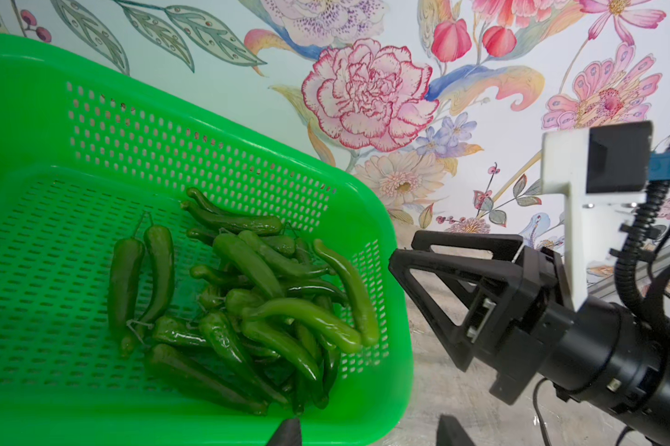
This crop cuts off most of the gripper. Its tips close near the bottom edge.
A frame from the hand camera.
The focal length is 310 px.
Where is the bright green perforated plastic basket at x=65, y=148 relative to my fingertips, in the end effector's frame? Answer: Left: 0.276 metres, then up: 0.046 metres, then forward: 0.231 metres.
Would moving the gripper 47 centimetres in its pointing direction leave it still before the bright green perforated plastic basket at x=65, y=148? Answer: No.
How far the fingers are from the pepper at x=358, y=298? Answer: 0.196 metres.
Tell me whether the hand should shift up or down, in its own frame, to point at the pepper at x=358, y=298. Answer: Down.
